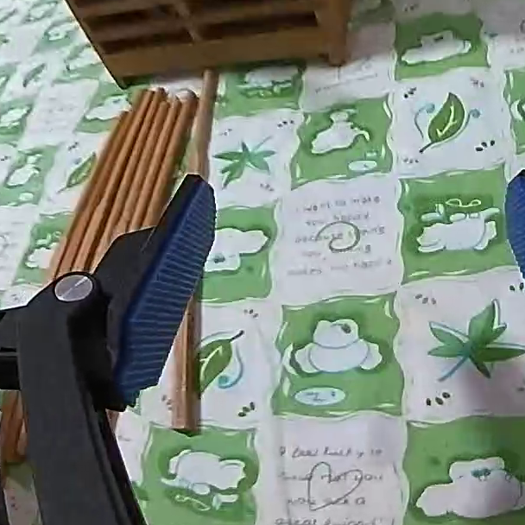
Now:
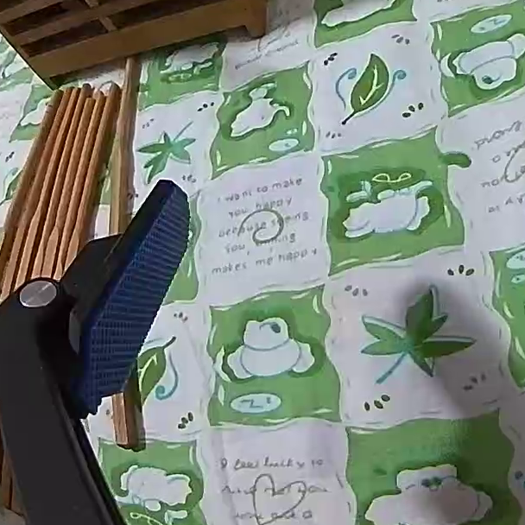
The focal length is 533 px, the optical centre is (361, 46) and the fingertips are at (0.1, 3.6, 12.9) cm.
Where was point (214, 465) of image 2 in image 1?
[272, 452]
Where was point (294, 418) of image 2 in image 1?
[357, 411]
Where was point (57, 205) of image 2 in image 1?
[125, 199]
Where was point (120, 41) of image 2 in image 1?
[202, 51]
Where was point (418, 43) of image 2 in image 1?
[491, 87]
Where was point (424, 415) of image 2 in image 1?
[479, 412]
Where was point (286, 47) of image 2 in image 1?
[366, 77]
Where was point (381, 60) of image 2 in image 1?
[458, 99]
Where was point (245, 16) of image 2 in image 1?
[327, 45]
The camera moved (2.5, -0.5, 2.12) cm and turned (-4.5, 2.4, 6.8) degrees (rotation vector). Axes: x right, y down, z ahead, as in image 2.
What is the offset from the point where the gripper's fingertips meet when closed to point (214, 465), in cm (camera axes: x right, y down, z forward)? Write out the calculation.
In image 1: (272, 452)
Lens distortion: too large to triangulate
Depth by eye ≈ 11.9 cm
Right of the camera ≈ -4.4 cm
Down from the camera ≈ 12.6 cm
Offset = (right, down, depth) - fingertips = (-4.4, 12.6, 11.9) - (0.1, 3.6, 12.9) = (-4.5, 9.0, -1.0) cm
If I closed now, would that point be between the fingertips? no
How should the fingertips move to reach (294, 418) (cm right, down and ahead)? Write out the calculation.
In image 1: (357, 411)
Lens distortion: too large to triangulate
Depth by eye ≈ 12.6 cm
Right of the camera ≈ -1.9 cm
Down from the camera ≈ 10.8 cm
Offset = (right, down, depth) - fingertips = (-1.9, 10.8, 12.6) - (0.1, 3.6, 12.9) = (-2.0, 7.2, -0.3) cm
If I closed now, would that point be between the fingertips? no
